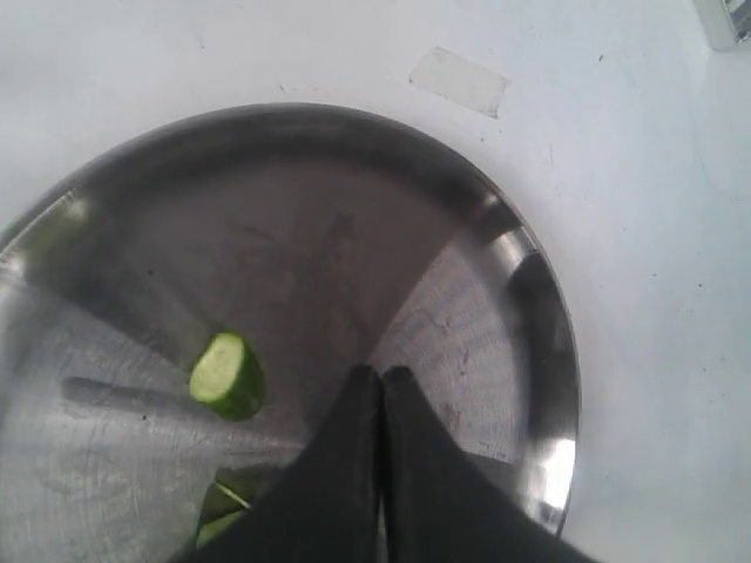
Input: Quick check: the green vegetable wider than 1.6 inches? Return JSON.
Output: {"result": false}
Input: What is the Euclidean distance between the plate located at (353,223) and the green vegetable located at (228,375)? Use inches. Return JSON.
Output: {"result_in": 2.9}
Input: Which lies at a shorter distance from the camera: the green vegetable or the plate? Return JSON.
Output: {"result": "green vegetable"}
